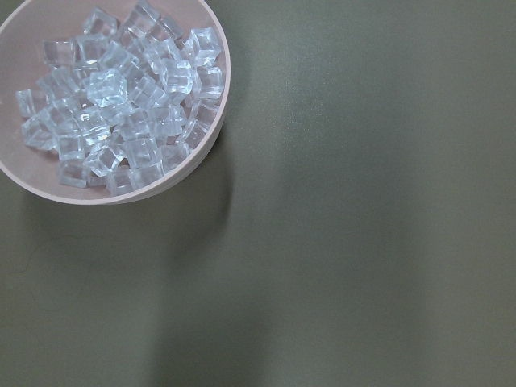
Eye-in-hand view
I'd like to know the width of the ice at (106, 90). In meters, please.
0.035 m

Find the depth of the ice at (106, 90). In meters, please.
0.308 m

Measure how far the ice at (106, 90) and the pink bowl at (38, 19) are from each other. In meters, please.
0.089 m

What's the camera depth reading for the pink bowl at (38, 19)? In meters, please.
0.316 m

